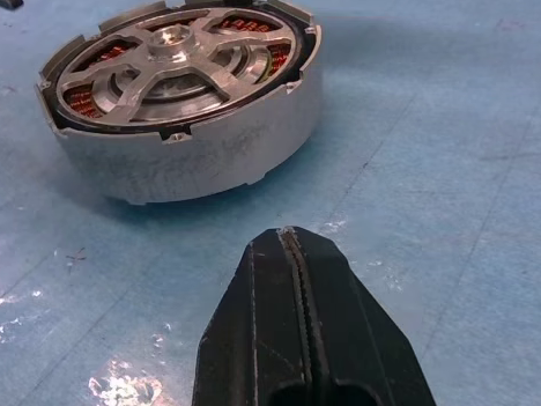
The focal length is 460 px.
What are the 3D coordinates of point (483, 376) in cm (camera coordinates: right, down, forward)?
(4.6, 3.7, 10.3)

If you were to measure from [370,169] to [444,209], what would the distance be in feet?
0.085

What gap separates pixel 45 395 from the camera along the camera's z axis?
10.8cm

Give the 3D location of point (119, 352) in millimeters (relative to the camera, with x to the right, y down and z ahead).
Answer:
(-38, 38, 114)

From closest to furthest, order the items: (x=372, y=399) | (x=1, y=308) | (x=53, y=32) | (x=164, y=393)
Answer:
(x=372, y=399) < (x=164, y=393) < (x=1, y=308) < (x=53, y=32)

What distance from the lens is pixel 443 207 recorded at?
0.135 metres

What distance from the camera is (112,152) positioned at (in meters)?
0.121

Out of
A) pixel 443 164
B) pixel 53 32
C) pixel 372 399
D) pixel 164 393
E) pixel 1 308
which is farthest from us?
pixel 53 32

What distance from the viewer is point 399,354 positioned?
0.067 metres

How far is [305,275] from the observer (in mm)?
79

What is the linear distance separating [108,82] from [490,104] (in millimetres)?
131

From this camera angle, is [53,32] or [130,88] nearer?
[130,88]

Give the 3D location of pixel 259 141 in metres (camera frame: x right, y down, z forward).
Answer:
(-0.003, -0.017, 0.126)

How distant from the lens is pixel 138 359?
11.2 cm

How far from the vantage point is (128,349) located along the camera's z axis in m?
0.114

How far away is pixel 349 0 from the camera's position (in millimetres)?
227

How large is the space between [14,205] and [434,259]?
0.138 m

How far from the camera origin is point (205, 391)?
62 mm

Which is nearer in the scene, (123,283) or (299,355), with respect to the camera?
(299,355)

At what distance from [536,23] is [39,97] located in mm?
195

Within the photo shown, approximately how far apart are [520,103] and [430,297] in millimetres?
86

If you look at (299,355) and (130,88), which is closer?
(299,355)

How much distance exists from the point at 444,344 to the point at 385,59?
12.2 centimetres
